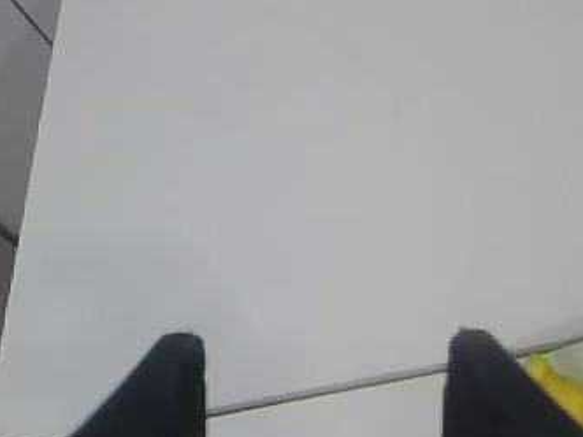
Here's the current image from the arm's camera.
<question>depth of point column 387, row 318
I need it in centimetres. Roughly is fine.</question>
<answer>59</answer>
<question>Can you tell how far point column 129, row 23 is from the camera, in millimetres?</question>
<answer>863</answer>
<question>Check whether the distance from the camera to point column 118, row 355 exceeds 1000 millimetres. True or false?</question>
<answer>False.</answer>
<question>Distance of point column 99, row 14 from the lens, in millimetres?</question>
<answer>890</answer>
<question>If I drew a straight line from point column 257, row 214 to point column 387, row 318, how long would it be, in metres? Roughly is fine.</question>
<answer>0.14</answer>
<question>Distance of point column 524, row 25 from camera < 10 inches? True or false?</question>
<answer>False.</answer>
